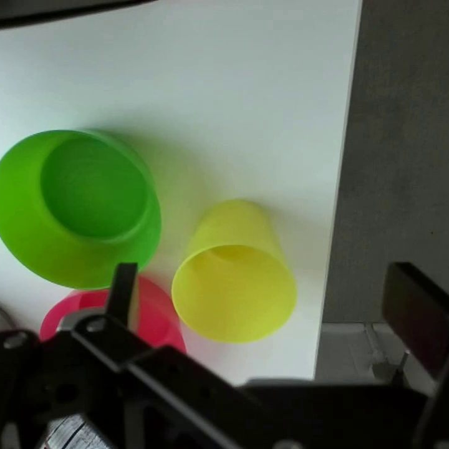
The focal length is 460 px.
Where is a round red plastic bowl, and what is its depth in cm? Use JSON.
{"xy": [157, 312], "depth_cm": 39.1}
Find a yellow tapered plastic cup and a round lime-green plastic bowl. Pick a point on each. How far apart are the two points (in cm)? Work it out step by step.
Yellow tapered plastic cup: at (236, 296), depth ≈ 32.8 cm
Round lime-green plastic bowl: at (95, 187), depth ≈ 34.9 cm
Gap across the image ≈ 13.2 cm
Depth gap = 34.9 - 32.8 = 2.1 cm
Straight-line distance = √(gap across the image² + depth gap²) = √(13.2² + 2.1²) = 13.4 cm
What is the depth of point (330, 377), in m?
1.102
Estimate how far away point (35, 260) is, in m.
0.333
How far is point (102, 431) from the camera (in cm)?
11.0
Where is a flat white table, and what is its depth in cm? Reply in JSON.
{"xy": [260, 125], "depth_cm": 31.3}
